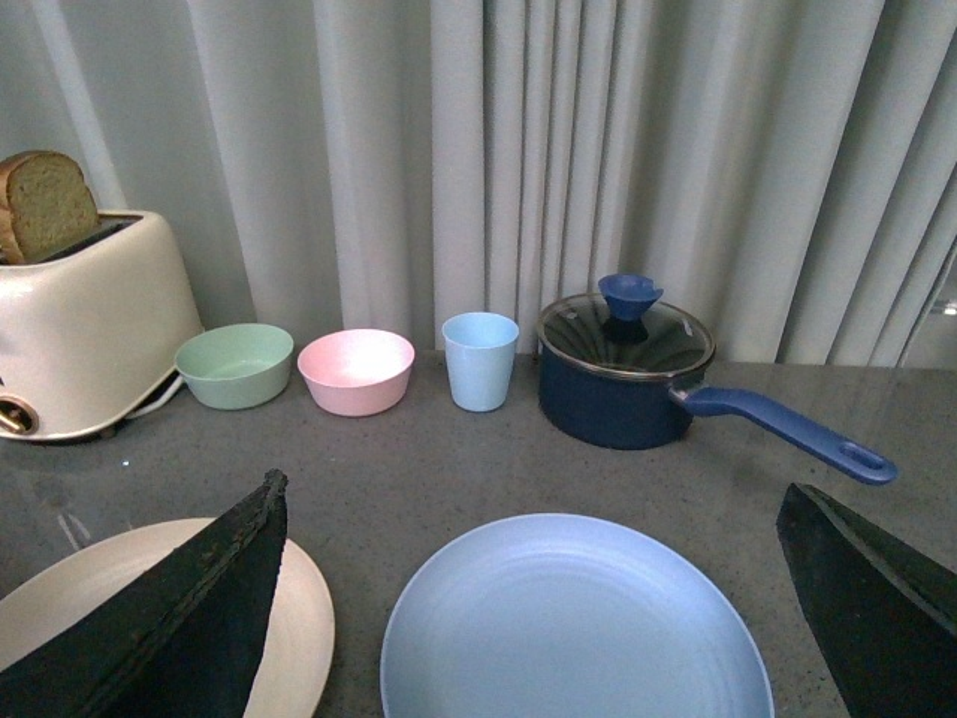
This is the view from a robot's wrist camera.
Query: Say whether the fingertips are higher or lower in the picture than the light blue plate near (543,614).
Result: Higher.
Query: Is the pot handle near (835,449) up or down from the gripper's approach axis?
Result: Down.
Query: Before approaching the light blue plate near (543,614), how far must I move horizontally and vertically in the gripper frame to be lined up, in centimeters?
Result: Right: 3.4 cm and down: 26.9 cm.
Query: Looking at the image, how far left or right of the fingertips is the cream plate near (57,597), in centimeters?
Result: Left: 27.9 cm.
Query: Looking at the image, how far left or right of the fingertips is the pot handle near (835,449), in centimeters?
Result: Right: 24.2 cm.
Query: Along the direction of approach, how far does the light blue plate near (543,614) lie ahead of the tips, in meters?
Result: 0.182 m.
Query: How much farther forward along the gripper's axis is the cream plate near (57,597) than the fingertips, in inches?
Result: 6.9 in.
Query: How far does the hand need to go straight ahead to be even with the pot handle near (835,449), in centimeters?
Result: 25.6 cm.
